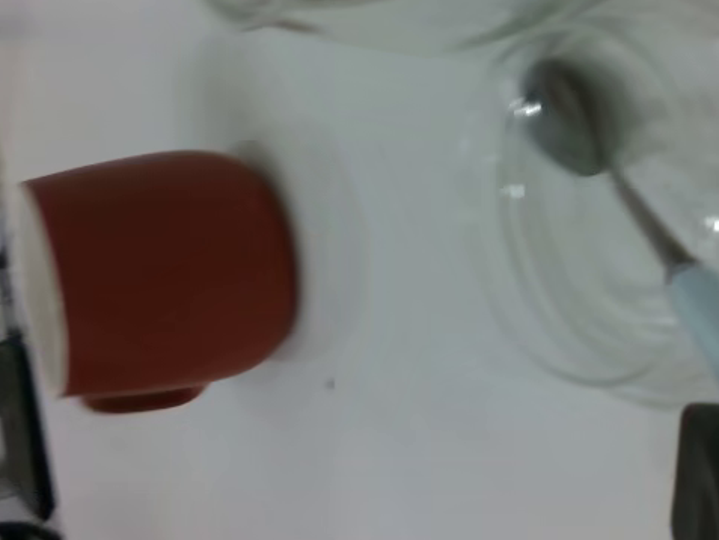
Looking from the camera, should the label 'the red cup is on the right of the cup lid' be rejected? yes
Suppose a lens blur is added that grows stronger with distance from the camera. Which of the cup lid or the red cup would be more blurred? the red cup
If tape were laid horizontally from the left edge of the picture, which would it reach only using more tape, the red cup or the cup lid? the cup lid
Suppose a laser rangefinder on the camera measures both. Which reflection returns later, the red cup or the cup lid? the red cup
